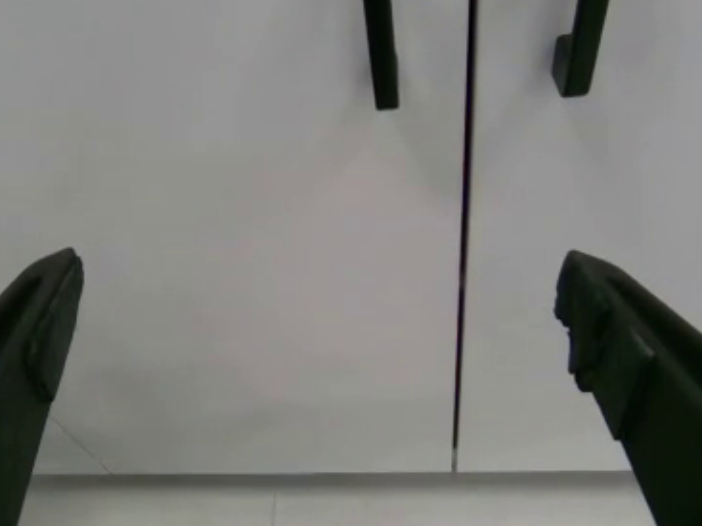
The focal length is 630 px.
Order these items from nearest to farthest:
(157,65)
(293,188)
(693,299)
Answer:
1. (157,65)
2. (293,188)
3. (693,299)

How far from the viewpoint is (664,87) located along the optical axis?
317 millimetres

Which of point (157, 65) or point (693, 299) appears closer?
point (157, 65)

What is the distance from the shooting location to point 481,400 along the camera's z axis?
54.3 cm

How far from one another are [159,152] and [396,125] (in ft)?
0.417

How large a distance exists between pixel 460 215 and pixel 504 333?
0.426 ft

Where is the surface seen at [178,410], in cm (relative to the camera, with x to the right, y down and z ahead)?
(-15.7, 13.4, 54.7)

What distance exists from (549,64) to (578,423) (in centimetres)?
37.2

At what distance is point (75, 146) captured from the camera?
0.326 meters

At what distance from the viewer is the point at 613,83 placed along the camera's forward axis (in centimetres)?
31.3

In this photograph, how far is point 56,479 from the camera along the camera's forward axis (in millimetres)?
784

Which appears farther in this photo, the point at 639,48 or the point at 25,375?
the point at 639,48

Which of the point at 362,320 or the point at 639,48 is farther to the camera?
the point at 362,320

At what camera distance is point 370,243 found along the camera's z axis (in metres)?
0.390

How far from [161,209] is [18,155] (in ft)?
0.277

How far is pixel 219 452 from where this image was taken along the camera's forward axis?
61.4 cm

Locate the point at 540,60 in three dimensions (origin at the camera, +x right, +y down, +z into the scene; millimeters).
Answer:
(87, -94, 303)

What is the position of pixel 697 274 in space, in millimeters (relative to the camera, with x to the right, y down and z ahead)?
(218, 8, 420)

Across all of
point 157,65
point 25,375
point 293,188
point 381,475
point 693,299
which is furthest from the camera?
point 381,475

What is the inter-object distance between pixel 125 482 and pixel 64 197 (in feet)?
1.793

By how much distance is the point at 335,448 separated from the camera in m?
0.609

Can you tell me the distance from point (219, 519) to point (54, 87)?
596mm

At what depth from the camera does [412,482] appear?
74.7 centimetres
